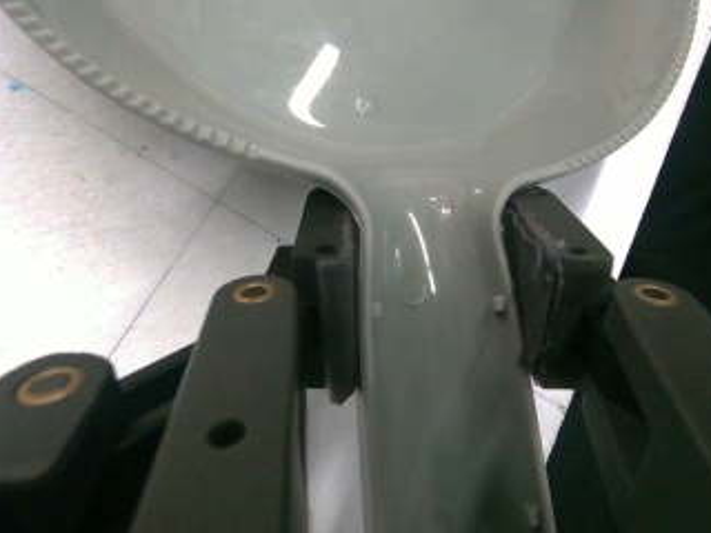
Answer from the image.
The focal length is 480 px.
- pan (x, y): x=392, y=67
